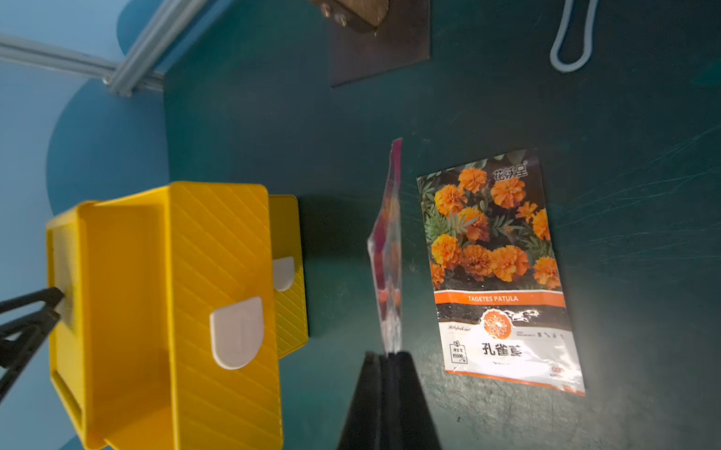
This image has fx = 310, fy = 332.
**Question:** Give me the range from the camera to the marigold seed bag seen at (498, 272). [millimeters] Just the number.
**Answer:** 265

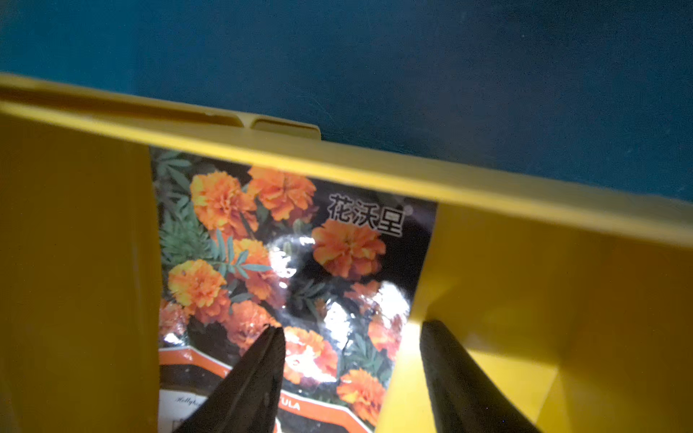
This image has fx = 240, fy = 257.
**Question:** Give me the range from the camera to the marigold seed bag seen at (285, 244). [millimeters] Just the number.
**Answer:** 105

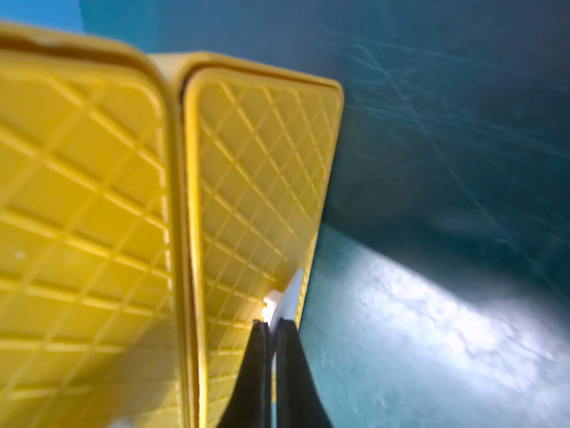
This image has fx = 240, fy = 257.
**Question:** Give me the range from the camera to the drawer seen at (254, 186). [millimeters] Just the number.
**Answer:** 75

